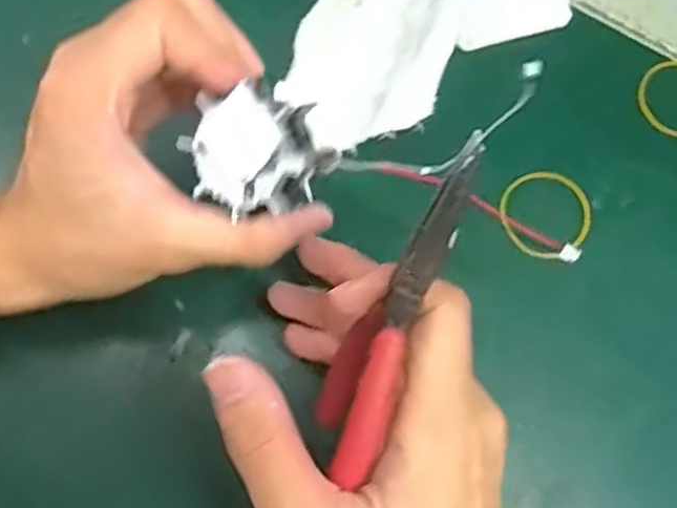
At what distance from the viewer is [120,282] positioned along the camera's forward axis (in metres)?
0.26

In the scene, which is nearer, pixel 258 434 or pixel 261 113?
pixel 258 434

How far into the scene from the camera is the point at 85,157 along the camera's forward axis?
0.24 metres

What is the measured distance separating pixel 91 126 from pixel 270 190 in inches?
2.41

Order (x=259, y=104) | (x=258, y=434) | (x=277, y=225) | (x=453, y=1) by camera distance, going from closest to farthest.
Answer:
(x=258, y=434), (x=259, y=104), (x=277, y=225), (x=453, y=1)

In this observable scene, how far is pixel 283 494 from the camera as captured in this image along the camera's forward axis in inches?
8.04

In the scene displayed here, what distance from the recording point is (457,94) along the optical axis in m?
0.35

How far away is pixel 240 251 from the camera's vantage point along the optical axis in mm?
251

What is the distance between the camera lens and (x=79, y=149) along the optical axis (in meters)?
0.24

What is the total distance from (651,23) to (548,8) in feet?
0.17

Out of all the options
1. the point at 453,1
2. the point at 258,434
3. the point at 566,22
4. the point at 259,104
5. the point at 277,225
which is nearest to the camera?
the point at 258,434

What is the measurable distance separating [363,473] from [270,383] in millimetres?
39

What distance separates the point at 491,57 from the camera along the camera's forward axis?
1.145 ft

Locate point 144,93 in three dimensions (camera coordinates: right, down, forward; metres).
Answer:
(-0.070, -0.058, 0.265)

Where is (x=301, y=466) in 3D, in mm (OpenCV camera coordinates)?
(-10, 58, 205)

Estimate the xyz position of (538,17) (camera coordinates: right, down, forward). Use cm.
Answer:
(9.5, -11.2, 35.2)

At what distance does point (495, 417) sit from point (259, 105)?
121 millimetres

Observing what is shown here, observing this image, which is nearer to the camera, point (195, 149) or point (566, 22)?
point (195, 149)

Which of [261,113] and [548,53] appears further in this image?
[548,53]

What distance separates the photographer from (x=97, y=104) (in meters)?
0.23

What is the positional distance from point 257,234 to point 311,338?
5.5 centimetres

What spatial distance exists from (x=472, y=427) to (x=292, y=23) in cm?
19.6

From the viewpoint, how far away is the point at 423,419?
217 mm
